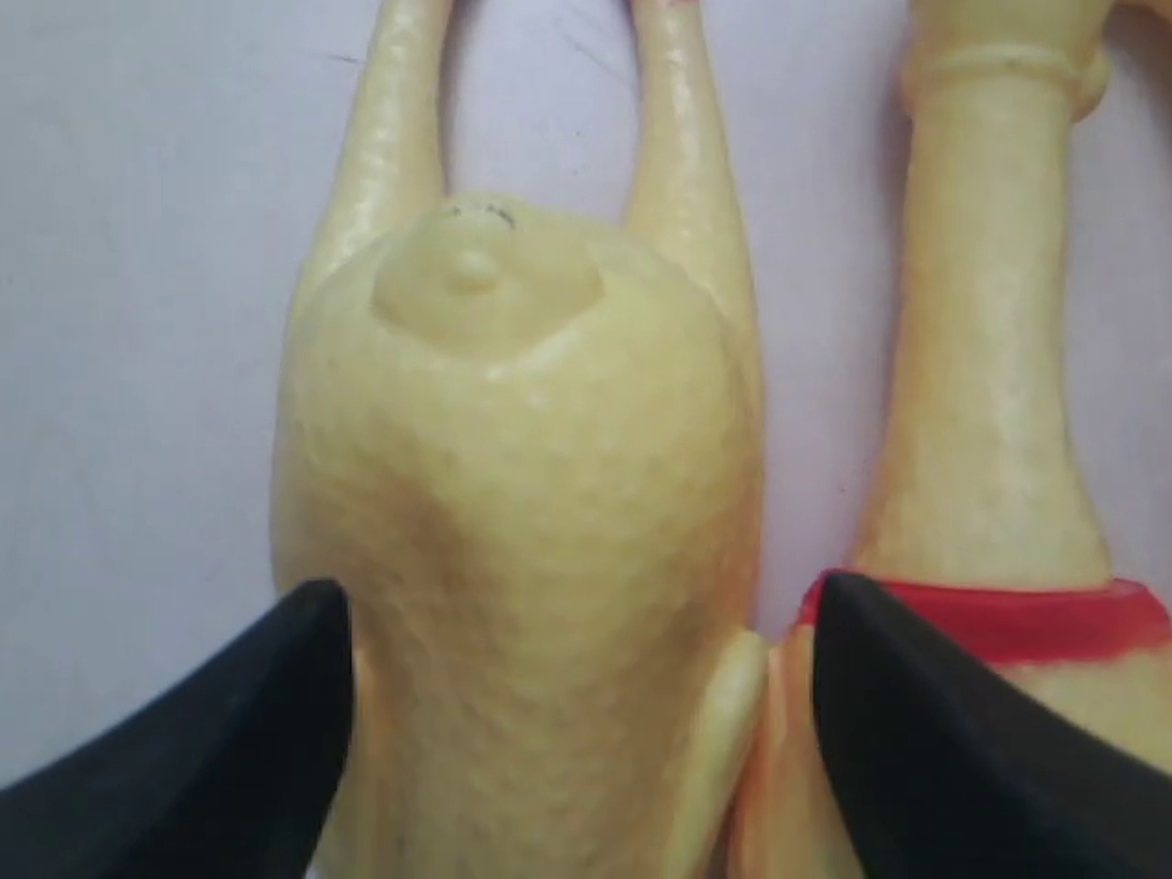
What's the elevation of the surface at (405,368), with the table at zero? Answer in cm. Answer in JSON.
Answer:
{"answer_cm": 7.4}
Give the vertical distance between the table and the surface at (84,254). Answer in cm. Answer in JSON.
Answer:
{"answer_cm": 0.0}
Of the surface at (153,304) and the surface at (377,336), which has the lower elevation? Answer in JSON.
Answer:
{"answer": "surface at (153,304)"}
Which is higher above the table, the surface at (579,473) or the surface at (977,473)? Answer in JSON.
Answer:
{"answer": "surface at (579,473)"}
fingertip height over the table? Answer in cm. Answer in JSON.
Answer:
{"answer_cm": 6.3}
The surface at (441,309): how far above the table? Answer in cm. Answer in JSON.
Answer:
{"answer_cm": 7.5}
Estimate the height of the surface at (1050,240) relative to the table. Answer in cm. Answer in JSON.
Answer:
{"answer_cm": 3.9}
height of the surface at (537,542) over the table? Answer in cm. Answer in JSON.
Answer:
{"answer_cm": 7.5}
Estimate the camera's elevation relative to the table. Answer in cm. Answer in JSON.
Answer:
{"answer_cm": 18.6}
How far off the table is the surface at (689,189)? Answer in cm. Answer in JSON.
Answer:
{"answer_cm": 1.9}
